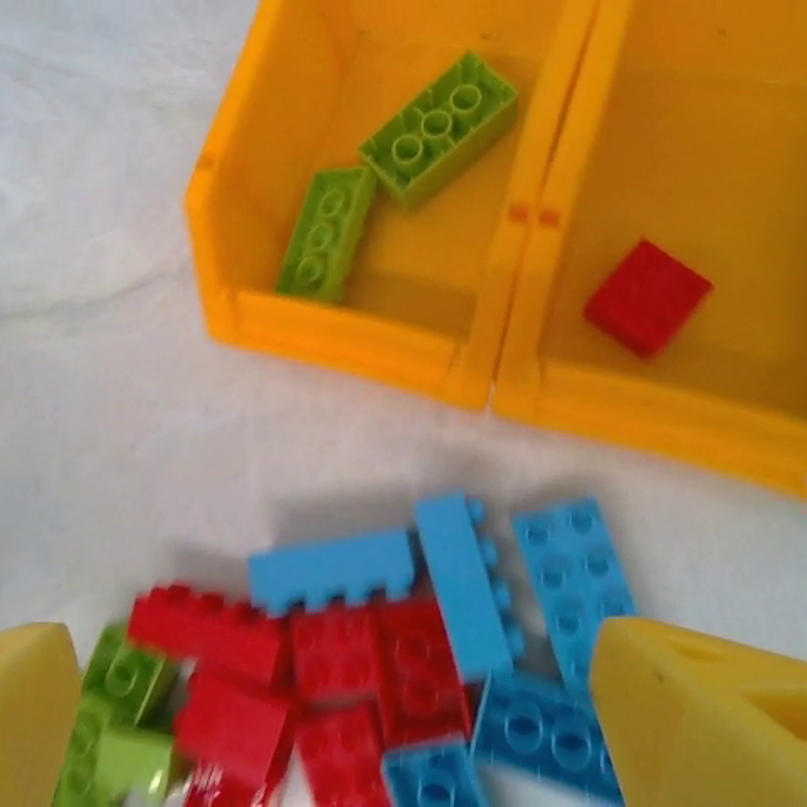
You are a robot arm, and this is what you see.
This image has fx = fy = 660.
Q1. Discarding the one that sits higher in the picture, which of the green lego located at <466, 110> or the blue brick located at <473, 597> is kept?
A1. the blue brick

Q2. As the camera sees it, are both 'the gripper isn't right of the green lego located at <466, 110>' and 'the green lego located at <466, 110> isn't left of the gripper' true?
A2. yes

